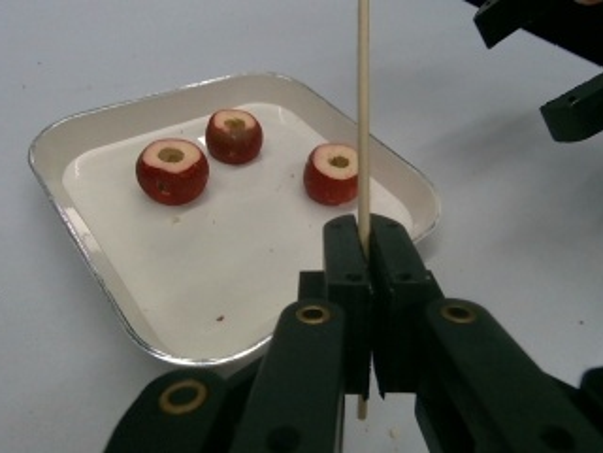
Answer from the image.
Q: Could you estimate how much farther point (287, 97) is from the camera than point (570, 378)?
A: Roughly 96 millimetres.
Q: Estimate depth: point (385, 223).
A: Point (385, 223) sits about 98 millimetres away.
Q: What distance is point (10, 253) from the camera at?
A: The depth is 167 millimetres.
Q: Say whether point (421, 80) is located less than 420 millimetres from the camera that shot this. True or false?
A: true
Q: Need depth of point (10, 259) from the camera.
A: The camera is 166 millimetres from point (10, 259).
